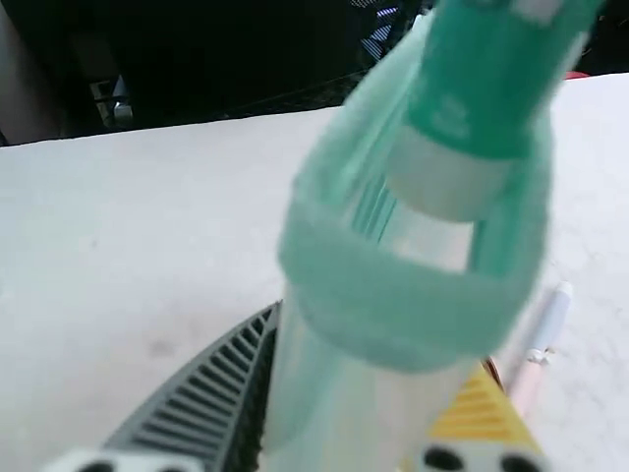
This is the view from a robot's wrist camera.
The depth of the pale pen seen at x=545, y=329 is 296 millimetres.
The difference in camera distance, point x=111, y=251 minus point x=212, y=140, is -116 millimetres.
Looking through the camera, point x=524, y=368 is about 275 millimetres away.
